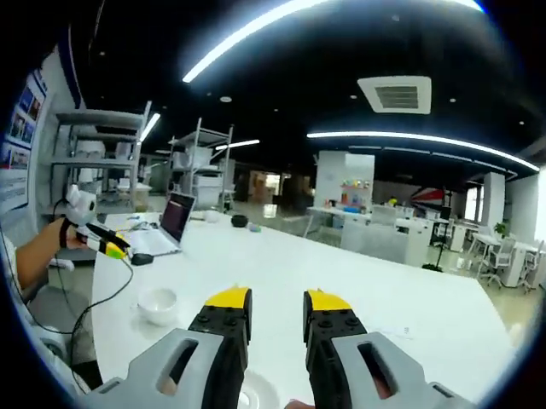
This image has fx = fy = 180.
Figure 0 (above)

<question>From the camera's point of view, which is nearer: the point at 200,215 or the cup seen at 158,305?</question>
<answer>the cup seen at 158,305</answer>
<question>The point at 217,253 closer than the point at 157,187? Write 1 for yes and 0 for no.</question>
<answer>1</answer>
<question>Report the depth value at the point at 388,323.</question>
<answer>13.8 inches</answer>
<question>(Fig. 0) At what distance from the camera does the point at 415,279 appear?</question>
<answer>23.1 inches</answer>
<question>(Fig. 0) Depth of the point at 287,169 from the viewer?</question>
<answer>219.6 inches</answer>
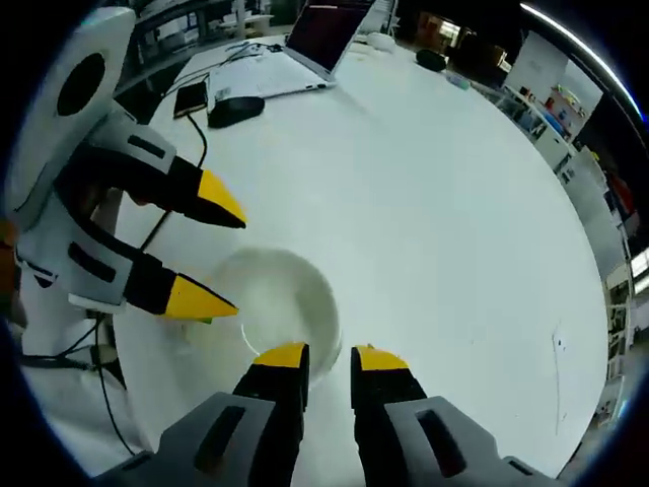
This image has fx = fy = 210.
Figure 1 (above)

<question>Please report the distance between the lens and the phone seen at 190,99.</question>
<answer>12.2 inches</answer>
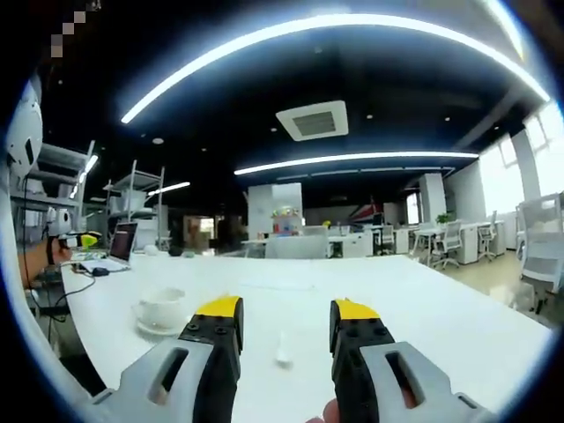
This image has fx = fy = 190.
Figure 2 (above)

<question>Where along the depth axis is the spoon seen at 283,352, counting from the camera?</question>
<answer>9.3 inches</answer>
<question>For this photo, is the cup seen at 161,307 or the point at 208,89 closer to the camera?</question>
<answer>the cup seen at 161,307</answer>
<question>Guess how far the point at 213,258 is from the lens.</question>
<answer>49.3 inches</answer>
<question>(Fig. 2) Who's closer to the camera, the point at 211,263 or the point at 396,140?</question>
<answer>the point at 211,263</answer>
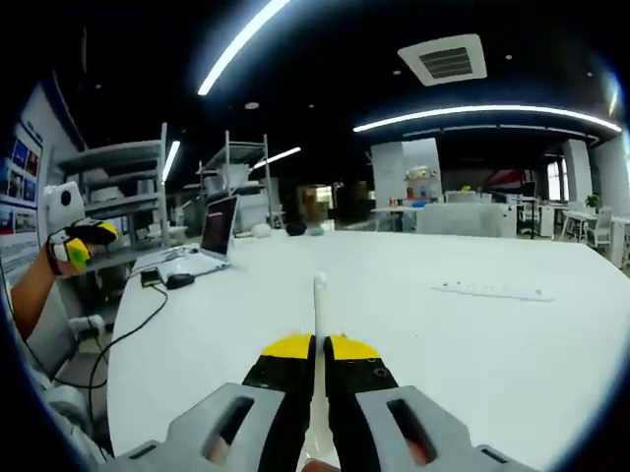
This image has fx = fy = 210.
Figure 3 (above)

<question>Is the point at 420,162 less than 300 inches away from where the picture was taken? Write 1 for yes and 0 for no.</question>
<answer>1</answer>
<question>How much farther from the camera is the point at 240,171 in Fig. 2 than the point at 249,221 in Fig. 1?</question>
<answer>176.1 inches</answer>
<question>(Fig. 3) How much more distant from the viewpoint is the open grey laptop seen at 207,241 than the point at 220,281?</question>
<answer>11.2 inches</answer>
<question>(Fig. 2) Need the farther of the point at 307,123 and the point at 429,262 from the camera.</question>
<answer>the point at 429,262</answer>
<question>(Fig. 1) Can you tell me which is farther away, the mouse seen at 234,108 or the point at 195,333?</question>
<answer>the mouse seen at 234,108</answer>
